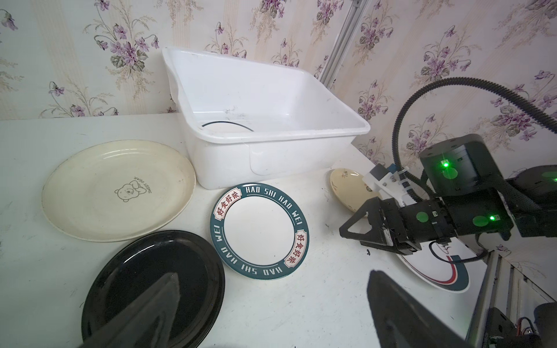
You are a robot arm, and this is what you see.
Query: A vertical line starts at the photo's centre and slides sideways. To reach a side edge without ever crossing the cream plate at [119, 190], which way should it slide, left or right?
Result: Right
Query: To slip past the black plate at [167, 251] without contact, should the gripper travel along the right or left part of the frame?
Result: Right
